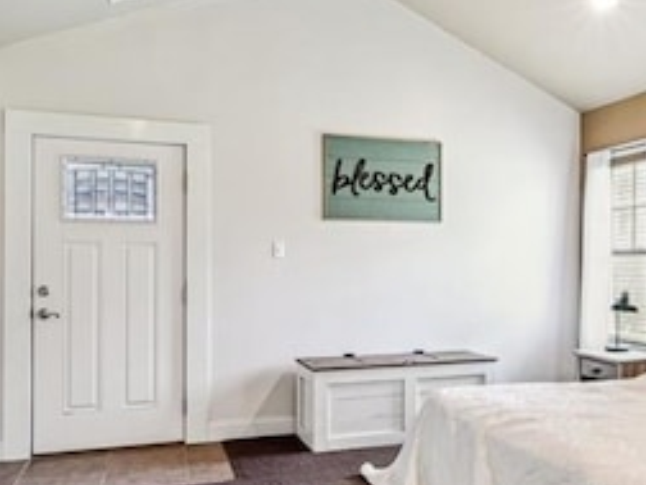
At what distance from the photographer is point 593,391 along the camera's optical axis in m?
3.02

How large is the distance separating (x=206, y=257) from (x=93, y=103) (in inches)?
46.0

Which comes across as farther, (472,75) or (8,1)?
(472,75)

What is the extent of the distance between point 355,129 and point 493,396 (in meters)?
2.49

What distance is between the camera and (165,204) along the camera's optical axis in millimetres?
4643

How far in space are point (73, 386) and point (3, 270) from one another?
2.62 ft

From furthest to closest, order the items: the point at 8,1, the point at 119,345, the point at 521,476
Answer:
the point at 119,345
the point at 8,1
the point at 521,476

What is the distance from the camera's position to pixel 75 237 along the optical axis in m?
4.51

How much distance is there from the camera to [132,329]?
4567 millimetres

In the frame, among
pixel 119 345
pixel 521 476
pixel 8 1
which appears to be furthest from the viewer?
pixel 119 345

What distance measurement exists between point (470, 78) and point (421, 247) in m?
1.33

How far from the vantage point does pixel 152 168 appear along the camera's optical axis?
15.2ft

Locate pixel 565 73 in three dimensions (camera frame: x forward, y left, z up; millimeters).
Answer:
(4904, -1766, 1219)

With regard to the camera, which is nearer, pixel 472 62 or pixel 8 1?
pixel 8 1

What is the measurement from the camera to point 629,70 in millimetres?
4521

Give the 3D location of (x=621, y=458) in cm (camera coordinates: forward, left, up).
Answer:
(206, -92, -66)

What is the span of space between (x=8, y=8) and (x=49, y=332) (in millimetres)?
1845

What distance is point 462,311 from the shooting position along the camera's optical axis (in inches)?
201

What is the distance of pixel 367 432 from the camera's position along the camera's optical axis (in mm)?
4444

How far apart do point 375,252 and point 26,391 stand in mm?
2337

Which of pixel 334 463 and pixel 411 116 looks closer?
pixel 334 463

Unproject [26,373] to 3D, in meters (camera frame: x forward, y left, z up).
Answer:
(4.39, 1.72, -0.78)

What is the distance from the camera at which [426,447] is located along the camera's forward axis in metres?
3.08
